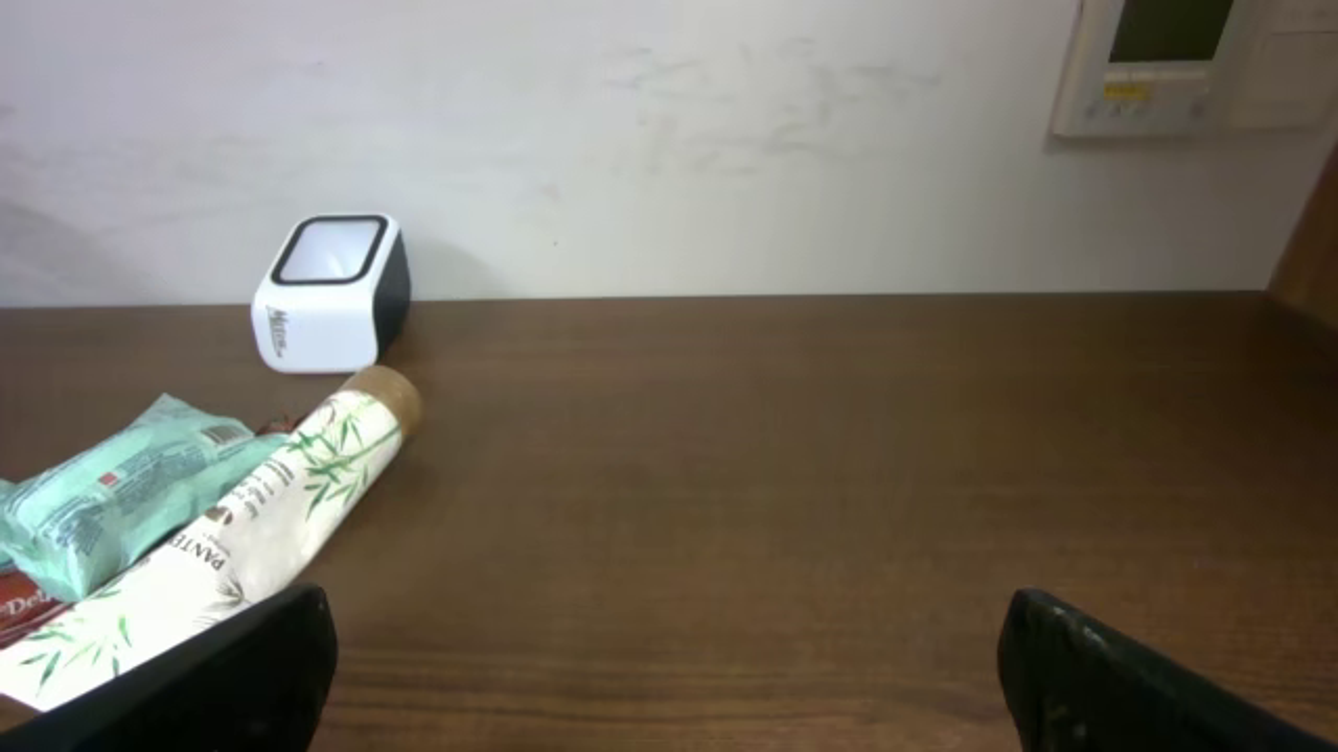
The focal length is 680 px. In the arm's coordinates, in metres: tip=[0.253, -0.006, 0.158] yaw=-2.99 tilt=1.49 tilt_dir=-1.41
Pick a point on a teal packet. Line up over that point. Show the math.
Teal packet: pixel (116, 496)
Spot straight below the gripper: below the picture
Gap right in the picture ≈ -0.244 m
Gap up in the picture ≈ 0.163 m
Picture right, in the arm's axes = (cos(yaw), sin(yaw)) = (cos(-2.99), sin(-2.99)) = (-0.989, -0.151)
Picture up, in the arm's axes = (-sin(yaw), cos(yaw)) = (0.151, -0.989)
Move = gap right × picture right + gap up × picture up = -0.244 × (-0.989, -0.151) + 0.163 × (0.151, -0.989) = (0.266, -0.124) m
Target = tip + move = (0.253, -0.006) + (0.266, -0.124) = (0.519, -0.130) m
Length of the move = √(0.266² + (-0.124)²) = 0.293 m
Already lined up (within 0.02 m)? 0.293 ≥ 0.02, so no
